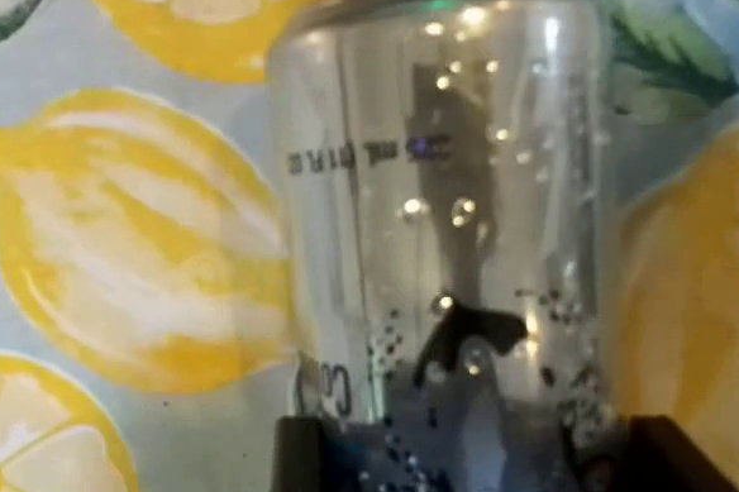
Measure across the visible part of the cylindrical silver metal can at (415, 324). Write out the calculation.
Real size ≈ 5.1 cm
Endpoints: (299, 331), (606, 315)
Apparent size = sqrt((606 - 299)^2 + (331 - 315)^2) = 307 px
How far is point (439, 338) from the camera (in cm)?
14.7
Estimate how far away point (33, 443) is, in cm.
22.0
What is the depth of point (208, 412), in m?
0.210
